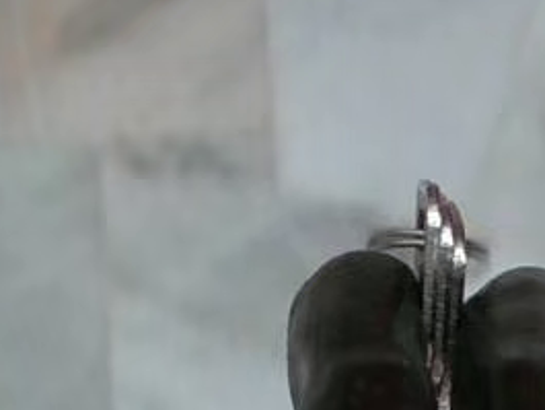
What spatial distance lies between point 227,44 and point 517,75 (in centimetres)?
27.8

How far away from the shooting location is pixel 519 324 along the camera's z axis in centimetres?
8.1

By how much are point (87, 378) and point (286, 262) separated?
0.263 metres

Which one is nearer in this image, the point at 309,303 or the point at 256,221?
the point at 309,303

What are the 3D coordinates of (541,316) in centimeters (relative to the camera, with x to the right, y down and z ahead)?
(2.7, 1.1, 8.2)

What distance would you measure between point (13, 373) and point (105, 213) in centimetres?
21.4

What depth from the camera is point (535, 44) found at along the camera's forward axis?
0.665 meters

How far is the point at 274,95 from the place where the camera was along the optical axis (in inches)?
30.90

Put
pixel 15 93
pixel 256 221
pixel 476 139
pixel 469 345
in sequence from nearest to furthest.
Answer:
pixel 469 345 < pixel 476 139 < pixel 256 221 < pixel 15 93

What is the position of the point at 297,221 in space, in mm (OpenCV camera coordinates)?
(22, 16, 779)

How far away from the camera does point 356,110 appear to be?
2.436ft

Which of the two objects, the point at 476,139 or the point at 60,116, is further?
the point at 60,116

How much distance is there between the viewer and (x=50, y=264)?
904 mm

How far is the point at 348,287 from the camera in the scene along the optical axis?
3.62 inches

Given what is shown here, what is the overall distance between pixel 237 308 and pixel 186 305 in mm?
57

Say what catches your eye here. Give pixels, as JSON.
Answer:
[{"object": "metal key ring", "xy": [437, 225]}]

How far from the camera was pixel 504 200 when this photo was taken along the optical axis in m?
0.681

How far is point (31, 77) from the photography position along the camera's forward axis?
2.974ft
